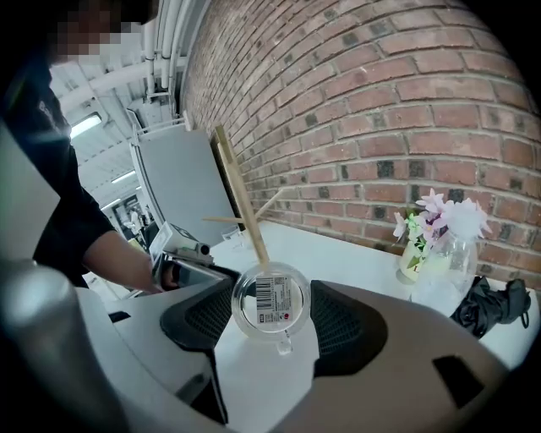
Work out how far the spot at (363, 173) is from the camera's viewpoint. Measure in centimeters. 29.0 cm.
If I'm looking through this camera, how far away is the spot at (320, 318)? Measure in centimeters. 7.4 cm.
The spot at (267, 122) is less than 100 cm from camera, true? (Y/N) Y.
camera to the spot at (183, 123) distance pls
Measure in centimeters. 110.5 cm.
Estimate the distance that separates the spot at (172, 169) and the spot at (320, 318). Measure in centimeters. 102.9 cm.
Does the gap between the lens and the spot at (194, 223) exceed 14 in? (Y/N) Y.
